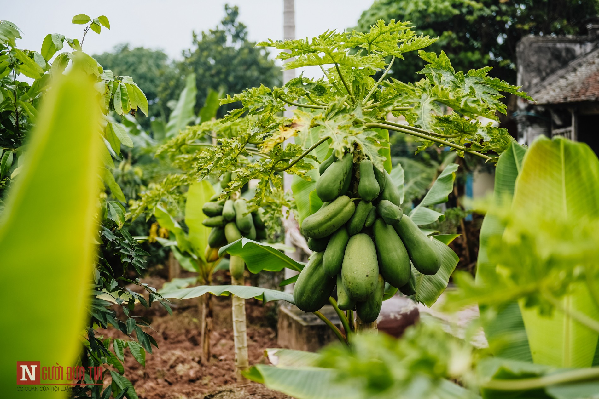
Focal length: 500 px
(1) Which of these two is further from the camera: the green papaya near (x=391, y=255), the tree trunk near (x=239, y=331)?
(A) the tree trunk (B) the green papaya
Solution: (A) the tree trunk
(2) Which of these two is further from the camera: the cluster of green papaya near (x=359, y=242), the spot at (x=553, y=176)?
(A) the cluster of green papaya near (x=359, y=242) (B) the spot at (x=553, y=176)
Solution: (A) the cluster of green papaya near (x=359, y=242)
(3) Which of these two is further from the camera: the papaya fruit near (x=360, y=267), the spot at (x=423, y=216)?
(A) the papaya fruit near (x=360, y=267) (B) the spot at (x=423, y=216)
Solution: (B) the spot at (x=423, y=216)
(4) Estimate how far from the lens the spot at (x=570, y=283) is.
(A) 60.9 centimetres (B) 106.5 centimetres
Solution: (B) 106.5 centimetres
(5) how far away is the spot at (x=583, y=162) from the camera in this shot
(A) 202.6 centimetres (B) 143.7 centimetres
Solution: (B) 143.7 centimetres
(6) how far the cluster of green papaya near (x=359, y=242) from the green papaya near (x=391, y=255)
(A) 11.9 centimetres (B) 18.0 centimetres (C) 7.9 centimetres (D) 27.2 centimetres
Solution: (A) 11.9 centimetres
